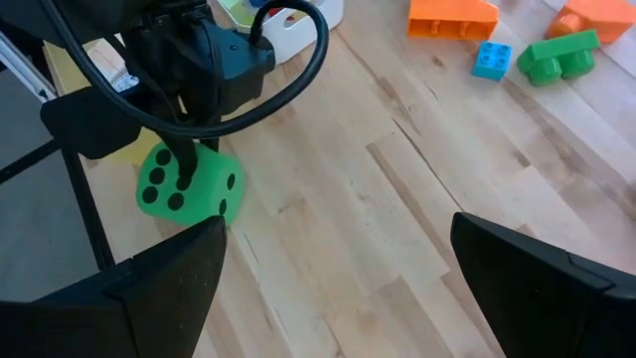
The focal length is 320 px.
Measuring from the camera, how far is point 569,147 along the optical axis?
0.329m

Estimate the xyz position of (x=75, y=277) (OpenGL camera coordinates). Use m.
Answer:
(-0.971, -0.409, -1.287)

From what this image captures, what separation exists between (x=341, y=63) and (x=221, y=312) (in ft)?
1.045

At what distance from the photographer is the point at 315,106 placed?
38.9 centimetres

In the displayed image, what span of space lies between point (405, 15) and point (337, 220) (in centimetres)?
26.9

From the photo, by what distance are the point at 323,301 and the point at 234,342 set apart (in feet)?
0.334

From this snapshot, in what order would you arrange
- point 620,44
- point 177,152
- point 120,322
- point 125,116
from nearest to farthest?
1. point 120,322
2. point 125,116
3. point 177,152
4. point 620,44

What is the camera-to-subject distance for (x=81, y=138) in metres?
0.204

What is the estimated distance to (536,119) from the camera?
342 millimetres

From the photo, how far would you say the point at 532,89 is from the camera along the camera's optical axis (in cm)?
35.1

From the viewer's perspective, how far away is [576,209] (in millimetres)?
312

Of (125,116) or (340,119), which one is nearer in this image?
(125,116)

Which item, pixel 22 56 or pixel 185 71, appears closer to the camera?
pixel 185 71

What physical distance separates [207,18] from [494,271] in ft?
0.793

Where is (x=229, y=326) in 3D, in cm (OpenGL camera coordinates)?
(-9.1, -15.7, -33.6)

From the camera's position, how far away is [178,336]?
7.6cm

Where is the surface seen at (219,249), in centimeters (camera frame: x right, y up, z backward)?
(-3.0, -2.2, -9.9)

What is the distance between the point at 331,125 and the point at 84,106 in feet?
0.782

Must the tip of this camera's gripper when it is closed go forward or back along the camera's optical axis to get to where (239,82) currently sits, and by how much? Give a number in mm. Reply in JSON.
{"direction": "forward", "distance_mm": 111}

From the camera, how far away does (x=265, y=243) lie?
0.354 metres

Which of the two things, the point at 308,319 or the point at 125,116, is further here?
the point at 308,319

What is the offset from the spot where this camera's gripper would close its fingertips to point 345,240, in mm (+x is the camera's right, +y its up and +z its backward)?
(20, -49, -232)

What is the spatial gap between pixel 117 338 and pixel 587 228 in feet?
1.271

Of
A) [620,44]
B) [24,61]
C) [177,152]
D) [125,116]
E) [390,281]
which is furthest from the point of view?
[24,61]

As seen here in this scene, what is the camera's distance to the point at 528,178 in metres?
0.327

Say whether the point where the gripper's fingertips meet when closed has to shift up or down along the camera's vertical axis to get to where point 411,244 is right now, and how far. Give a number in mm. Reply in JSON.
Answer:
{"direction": "down", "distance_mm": 50}

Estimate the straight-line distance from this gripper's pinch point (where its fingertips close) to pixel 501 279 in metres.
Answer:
0.046
